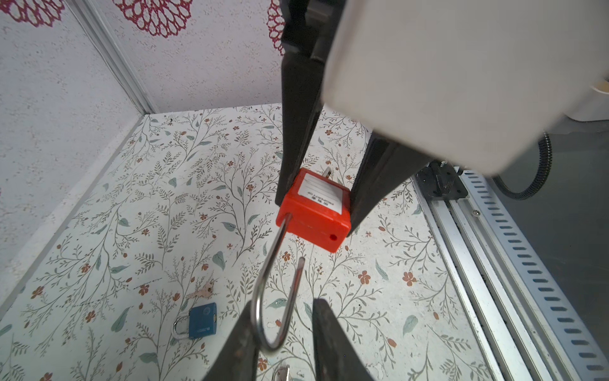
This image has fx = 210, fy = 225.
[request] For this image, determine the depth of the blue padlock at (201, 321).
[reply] Looks like 29.7 centimeters.
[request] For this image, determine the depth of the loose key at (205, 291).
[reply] Looks like 33.2 centimeters.
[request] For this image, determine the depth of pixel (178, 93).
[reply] Looks like 69.2 centimeters.
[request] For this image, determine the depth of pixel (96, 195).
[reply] Looks like 48.7 centimeters.
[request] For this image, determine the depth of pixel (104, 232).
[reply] Looks like 42.3 centimeters.
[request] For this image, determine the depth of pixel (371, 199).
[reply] Looks like 11.2 centimeters.
